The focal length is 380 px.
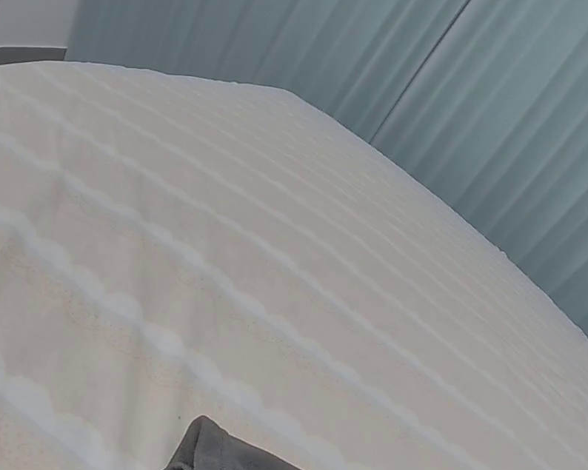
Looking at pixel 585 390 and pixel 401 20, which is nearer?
pixel 585 390

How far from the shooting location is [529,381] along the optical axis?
0.463m

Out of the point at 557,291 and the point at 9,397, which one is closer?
the point at 9,397

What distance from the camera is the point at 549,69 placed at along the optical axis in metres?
1.224

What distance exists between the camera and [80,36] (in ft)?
6.184

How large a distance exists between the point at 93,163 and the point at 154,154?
0.263 ft

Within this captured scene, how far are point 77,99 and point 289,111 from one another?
635mm

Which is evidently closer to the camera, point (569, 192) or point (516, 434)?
point (516, 434)

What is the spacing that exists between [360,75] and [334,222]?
1.178m

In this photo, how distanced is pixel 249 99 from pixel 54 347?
793mm

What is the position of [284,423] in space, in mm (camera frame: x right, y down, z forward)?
(-4, 103, 195)

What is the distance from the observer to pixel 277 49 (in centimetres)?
156.3

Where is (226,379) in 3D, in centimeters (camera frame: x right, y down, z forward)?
(-3.8, 7.9, 20.0)

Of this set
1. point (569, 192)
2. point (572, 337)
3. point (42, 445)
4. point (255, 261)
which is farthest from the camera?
point (569, 192)

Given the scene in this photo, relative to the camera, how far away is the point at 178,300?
0.758 ft

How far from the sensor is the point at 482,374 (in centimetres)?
38.8

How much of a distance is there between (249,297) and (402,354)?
5.96 inches

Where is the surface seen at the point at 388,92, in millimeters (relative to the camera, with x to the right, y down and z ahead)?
(348, -544, 1461)

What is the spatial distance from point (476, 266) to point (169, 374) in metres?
0.747

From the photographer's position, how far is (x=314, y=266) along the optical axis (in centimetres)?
36.3

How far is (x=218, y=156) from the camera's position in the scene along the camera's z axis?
1.532ft

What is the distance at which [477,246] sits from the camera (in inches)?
38.37

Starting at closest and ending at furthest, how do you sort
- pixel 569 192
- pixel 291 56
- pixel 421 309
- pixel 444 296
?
pixel 421 309 < pixel 444 296 < pixel 569 192 < pixel 291 56
